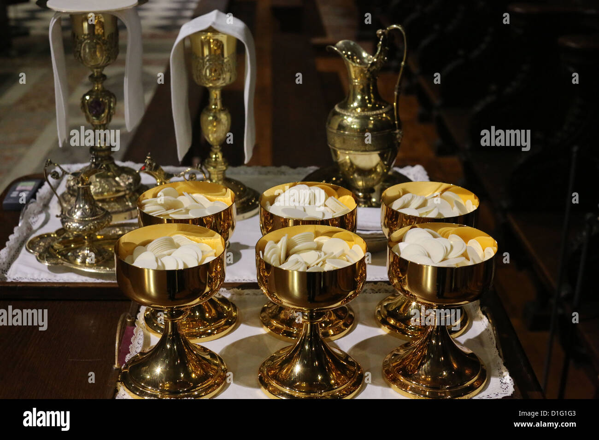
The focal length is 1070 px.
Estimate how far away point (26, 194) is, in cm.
155.8
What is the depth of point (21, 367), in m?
1.192
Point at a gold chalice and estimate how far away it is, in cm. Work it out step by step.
Pixel: (100, 115)
Edge pixels: (91, 11), (114, 220)
Size in the image = sqrt((114 - 91)^2 + (220 - 11)^2) = 210 px
Actual size: about 30.0 cm
Depth = focal length * actual size / size in the image = 1070 * 30.0 / 210 = 152.9 cm
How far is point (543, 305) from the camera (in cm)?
199.3
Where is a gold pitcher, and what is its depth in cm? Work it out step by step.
Pixel: (366, 119)
Edge pixels: (362, 204), (378, 30)
Size in the image = sqrt((378 - 362)^2 + (204 - 30)^2) = 175 px
Actual size: about 23.6 cm
Depth = focal length * actual size / size in the image = 1070 * 23.6 / 175 = 144.3 cm
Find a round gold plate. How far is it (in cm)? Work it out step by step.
Pixel: (69, 243)
Edge pixels: (29, 251), (137, 227)
Size in the image = sqrt((137 - 29)^2 + (251 - 227)^2) = 111 px
Actual size: about 14.6 cm
Depth = focal length * actual size / size in the image = 1070 * 14.6 / 111 = 140.7 cm
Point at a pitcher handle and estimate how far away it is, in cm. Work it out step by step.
Pixel: (401, 72)
Edge pixels: (397, 130), (399, 24)
Size in the image = sqrt((399 - 397)^2 + (130 - 24)^2) = 106 px
Actual size: about 14.4 cm
Depth = focal length * actual size / size in the image = 1070 * 14.4 / 106 = 145.4 cm
